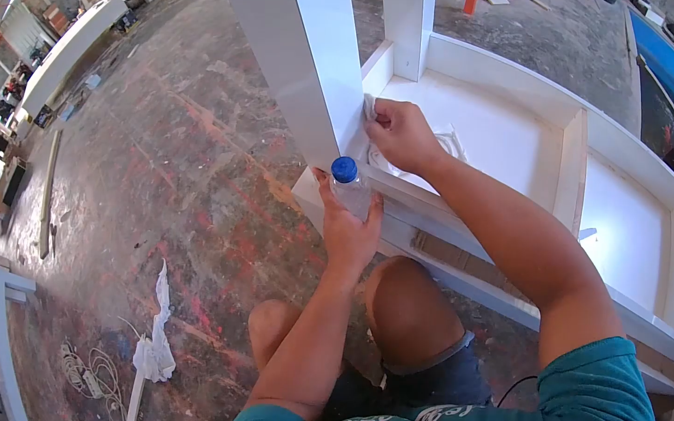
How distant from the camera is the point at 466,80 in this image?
579 millimetres

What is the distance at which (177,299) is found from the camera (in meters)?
1.01

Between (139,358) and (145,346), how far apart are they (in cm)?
6.9

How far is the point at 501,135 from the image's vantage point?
512mm

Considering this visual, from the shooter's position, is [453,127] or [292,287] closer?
[453,127]

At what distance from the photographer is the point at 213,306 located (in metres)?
0.96

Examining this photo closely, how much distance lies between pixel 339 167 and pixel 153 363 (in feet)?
3.75

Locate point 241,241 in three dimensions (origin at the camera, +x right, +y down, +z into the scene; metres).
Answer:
(-0.362, 0.116, 1.041)

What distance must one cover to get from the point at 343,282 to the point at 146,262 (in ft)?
3.69

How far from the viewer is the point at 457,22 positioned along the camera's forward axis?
1.38 metres

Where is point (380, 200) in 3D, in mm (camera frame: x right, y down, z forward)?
(64, -15, 419)

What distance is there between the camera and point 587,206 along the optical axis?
490 millimetres

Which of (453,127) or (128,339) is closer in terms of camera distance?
(453,127)

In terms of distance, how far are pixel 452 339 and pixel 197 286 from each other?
3.130 feet

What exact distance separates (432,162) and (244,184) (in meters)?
0.93

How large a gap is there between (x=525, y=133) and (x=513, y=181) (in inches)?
5.68

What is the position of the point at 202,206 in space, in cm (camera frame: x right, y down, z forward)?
(-57.6, -2.4, 113.8)

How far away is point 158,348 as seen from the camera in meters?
0.92

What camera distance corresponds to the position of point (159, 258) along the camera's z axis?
1079 millimetres

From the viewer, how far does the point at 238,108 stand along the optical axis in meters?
1.33
